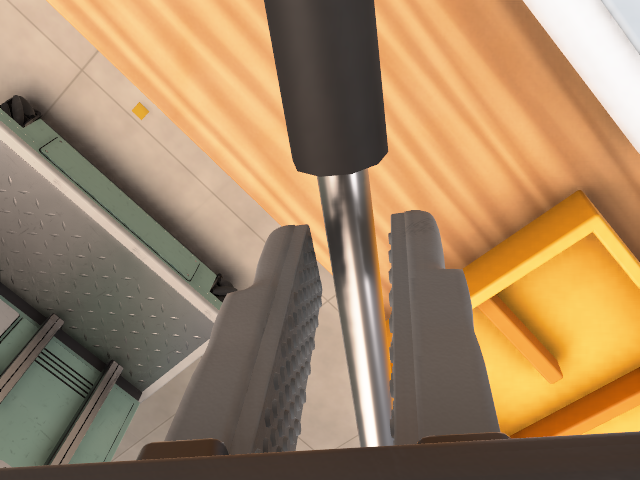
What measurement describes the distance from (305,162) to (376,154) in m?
0.015

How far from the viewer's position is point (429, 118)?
33.5 centimetres

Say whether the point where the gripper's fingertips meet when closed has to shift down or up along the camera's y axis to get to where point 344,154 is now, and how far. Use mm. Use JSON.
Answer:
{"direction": "up", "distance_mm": 21}

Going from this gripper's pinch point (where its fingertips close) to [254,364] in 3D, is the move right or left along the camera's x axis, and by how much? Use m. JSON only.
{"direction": "left", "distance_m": 0.020}

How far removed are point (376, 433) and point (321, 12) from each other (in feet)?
0.383

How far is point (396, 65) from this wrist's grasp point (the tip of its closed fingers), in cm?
19.8

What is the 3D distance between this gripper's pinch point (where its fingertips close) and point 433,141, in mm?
204

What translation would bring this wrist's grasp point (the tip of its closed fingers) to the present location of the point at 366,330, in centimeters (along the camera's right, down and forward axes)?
(0.3, 2.0, 0.3)

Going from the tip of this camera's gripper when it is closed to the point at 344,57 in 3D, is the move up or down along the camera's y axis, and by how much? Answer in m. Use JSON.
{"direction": "up", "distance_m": 0.039}

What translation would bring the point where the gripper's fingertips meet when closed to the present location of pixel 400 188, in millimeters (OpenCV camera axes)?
(38, -33, 203)

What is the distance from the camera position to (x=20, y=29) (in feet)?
3.468

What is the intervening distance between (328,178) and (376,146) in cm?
1.3

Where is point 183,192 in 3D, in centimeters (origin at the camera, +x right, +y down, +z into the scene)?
(-26.4, -9.2, 117.5)

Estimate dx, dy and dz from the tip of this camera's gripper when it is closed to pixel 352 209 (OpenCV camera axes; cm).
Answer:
(-0.1, -1.0, -1.4)

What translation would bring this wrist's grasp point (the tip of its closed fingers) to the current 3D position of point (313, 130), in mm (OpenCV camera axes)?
(-10, -26, -28)

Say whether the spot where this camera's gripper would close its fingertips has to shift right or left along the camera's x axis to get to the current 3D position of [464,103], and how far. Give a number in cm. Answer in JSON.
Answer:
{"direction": "right", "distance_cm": 6.9}

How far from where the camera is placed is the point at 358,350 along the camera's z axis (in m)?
0.160

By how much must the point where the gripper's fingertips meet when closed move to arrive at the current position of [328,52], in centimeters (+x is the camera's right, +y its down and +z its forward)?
(-0.7, -3.9, -3.6)

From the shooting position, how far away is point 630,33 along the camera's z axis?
0.246 metres

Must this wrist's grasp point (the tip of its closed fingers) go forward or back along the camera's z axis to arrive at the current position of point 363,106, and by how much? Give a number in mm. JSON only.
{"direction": "back", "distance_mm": 28}
